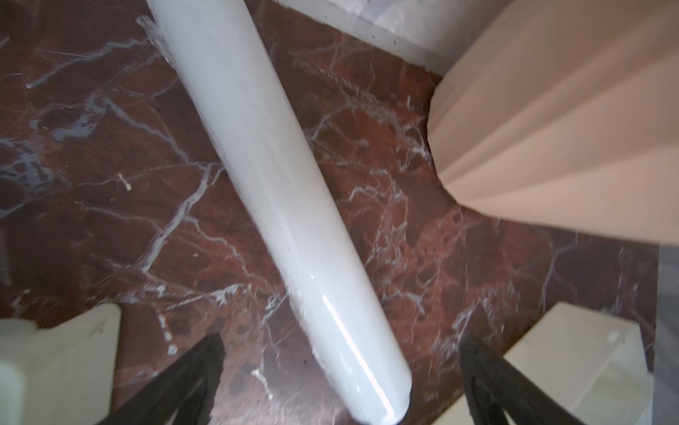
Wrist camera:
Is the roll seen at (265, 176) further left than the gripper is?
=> yes
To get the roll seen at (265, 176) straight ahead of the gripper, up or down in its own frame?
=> Go up.
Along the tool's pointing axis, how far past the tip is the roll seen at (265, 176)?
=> 76 mm or so.
